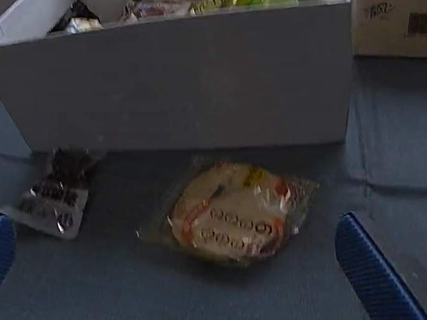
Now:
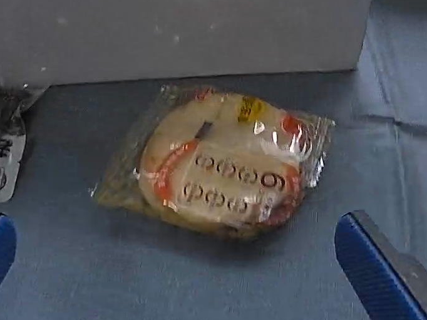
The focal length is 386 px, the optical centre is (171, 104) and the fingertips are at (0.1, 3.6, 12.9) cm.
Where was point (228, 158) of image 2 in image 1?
[233, 211]
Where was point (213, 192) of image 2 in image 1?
[222, 235]
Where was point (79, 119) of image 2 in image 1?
[129, 179]
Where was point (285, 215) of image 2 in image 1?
[271, 252]
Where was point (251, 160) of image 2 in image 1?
[249, 213]
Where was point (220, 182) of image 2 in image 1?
[226, 228]
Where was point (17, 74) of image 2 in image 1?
[80, 141]
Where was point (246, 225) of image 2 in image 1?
[243, 258]
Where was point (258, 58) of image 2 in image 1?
[264, 135]
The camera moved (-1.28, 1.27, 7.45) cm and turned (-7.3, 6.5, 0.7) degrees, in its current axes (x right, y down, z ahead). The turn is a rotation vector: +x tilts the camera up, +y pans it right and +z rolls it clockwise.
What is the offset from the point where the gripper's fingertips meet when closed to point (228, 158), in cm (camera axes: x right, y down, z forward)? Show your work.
In image 1: (233, 211)
Lens distortion: small
With the camera's turn undone = (233, 211) rotated by (7.3, -6.5, -0.7) degrees = (189, 158)
Parallax in x = 189 − 228 = -39 px
Pixels from centre = 189 − 171 = 18 px
Depth = (focal length × move right − pixels from centre × move ahead) / parallax = (386 × (-1.28) − 18 × 7.45) / (-39) = (-494.08 − 134.1) / (-39) = -628.18 / (-39) = 16.1 cm
Right of the camera = (x − centre x) × depth / focal length = (228 − 171) × 16.1 / 386 = 2.4 cm
Down from the camera = (y − centre y) × depth / focal length = (158 − 104) × 16.1 / 386 = 2.3 cm
From the fingertips = (right, down, depth) − fingertips = (2.4, 2.3, 16.1) − (0.1, 3.6, 12.9) = (2.3, -1.3, 3.2) cm
If I closed now, would that point be between the fingertips? no
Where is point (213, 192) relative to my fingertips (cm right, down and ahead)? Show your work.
In image 1: (222, 235)
Lens distortion: small
With the camera's turn undone = (222, 235) rotated by (7.3, -6.5, -0.7) degrees = (178, 181)
Parallax in x = 178 − 213 = -35 px
Pixels from centre = 178 − 171 = 7 px
Depth = (focal length × move right − pixels from centre × move ahead) / parallax = (386 × (-1.28) − 7 × 7.45) / (-35) = (-494.08 − 52.15) / (-35) = -546.23 / (-35) = 15.6 cm
Right of the camera = (x − centre x) × depth / focal length = (213 − 171) × 15.6 / 386 = 1.7 cm
Down from the camera = (y − centre y) × depth / focal length = (192 − 104) × 15.6 / 386 = 3.6 cm
From the fingertips = (right, down, depth) − fingertips = (1.7, 3.6, 15.6) − (0.1, 3.6, 12.9) = (1.6, 0.0, 2.7) cm
If I closed now, would that point be between the fingertips? no
